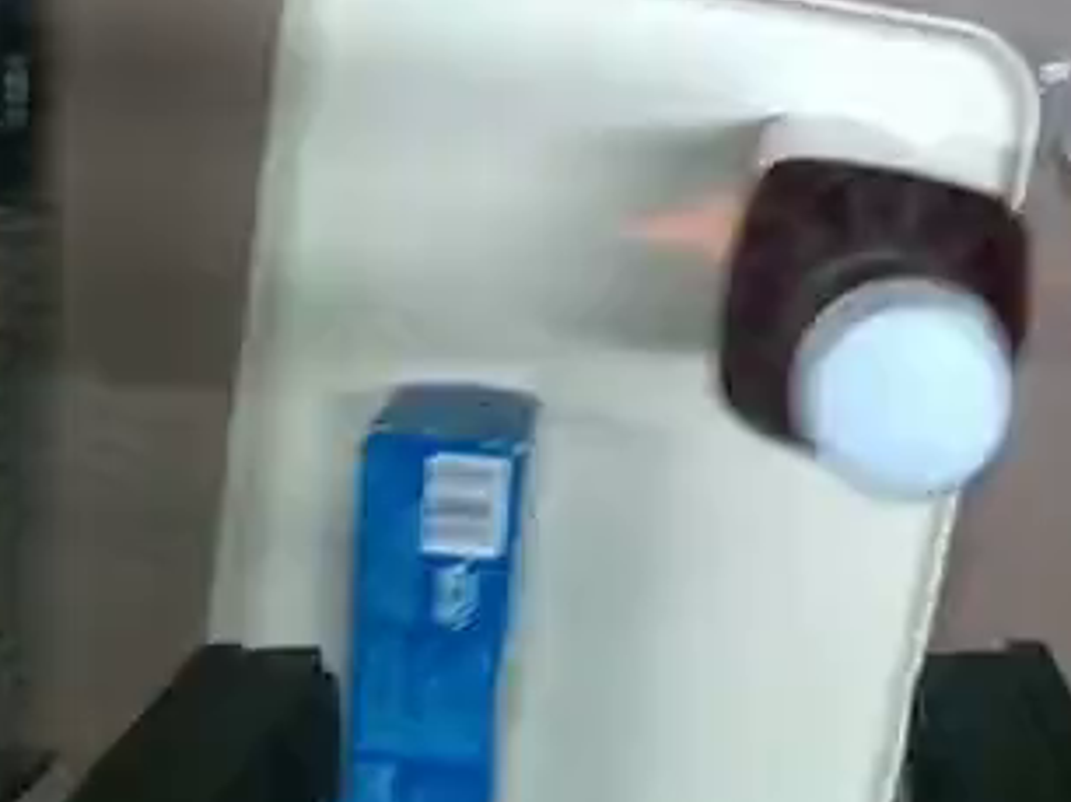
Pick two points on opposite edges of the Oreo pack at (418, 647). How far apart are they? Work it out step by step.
Physical span ≈ 5.3 cm
Edges: (347, 641), (504, 656)
Apparent span = sqrt((504 - 347)^2 + (656 - 641)^2) = 158 px
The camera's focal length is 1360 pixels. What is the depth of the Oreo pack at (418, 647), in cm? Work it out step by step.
Distance = focal length * physical span / apparent span = 1360 * 5.3 / 158 = 45.6 cm
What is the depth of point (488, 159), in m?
0.488
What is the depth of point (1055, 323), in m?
0.498
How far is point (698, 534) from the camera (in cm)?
51.0
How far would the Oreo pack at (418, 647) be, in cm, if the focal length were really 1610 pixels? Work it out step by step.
Distance = focal length * physical span / apparent span = 1610 * 5.3 / 158 = 54.0 cm
